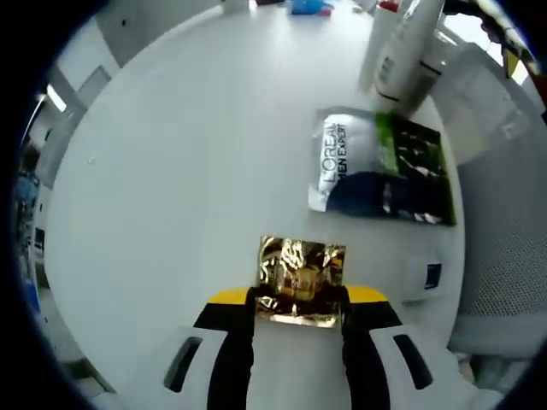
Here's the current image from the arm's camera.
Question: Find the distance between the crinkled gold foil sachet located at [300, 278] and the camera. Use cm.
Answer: It's roughly 12 cm from the lens.

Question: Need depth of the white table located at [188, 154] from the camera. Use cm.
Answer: I'd estimate 16 cm.

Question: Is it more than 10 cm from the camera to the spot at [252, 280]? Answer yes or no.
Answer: yes

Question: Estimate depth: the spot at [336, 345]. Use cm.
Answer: Roughly 11 cm from the viewpoint.

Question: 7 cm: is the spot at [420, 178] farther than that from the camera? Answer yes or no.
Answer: yes

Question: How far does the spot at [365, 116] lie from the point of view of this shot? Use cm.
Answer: It's 16 cm away.

